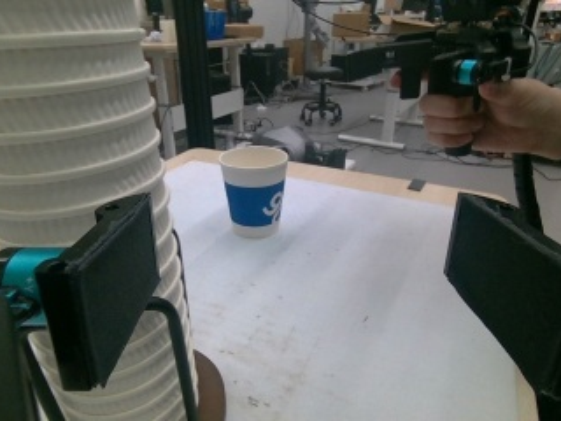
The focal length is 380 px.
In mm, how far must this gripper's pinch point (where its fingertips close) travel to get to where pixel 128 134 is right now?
81

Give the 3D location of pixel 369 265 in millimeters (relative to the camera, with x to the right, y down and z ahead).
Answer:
(93, 59, 407)

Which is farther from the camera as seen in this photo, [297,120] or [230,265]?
[297,120]

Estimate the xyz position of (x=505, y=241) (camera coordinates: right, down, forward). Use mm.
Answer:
(47, 6, 81)

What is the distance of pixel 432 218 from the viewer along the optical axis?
504 mm

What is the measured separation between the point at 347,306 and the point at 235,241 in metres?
0.161

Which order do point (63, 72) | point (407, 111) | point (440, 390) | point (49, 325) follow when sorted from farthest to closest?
point (407, 111) → point (440, 390) → point (63, 72) → point (49, 325)

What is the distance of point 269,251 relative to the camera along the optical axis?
0.431 metres

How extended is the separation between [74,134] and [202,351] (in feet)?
0.725

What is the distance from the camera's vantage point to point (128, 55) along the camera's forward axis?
0.461 ft

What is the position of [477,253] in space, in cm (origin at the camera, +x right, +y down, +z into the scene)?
(4.6, 1.0, 9.1)

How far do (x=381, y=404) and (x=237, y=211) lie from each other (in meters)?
0.252

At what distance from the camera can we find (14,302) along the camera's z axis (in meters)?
0.073

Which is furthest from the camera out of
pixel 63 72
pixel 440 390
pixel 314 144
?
pixel 314 144

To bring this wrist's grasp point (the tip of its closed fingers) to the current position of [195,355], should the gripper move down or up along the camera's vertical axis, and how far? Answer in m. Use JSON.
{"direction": "down", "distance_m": 0.101}

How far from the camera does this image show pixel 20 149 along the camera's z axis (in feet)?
0.412

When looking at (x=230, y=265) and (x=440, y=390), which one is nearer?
(x=440, y=390)

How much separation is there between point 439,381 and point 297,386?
0.103 m

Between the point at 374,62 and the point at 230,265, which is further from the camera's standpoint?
the point at 230,265

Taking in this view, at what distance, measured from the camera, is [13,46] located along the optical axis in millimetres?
111

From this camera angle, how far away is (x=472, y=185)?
85.13 inches

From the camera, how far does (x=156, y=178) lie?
0.540ft

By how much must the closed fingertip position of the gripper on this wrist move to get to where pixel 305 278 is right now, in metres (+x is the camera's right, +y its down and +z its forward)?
(0.019, 0.061, 0.274)

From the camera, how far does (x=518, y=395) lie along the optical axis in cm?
26.9

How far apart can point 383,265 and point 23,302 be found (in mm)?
372

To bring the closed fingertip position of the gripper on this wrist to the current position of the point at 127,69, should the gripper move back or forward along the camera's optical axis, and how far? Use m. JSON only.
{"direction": "forward", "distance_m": 0.027}

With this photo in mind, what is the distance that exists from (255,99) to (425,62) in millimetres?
3588
